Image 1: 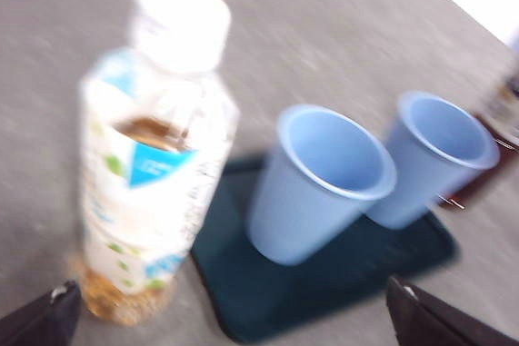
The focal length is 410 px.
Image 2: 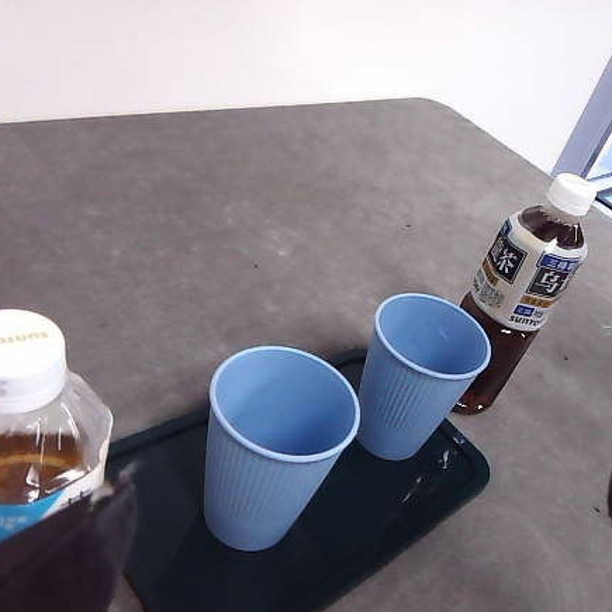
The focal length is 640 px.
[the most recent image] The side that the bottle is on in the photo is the right.
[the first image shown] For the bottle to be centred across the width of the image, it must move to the right.
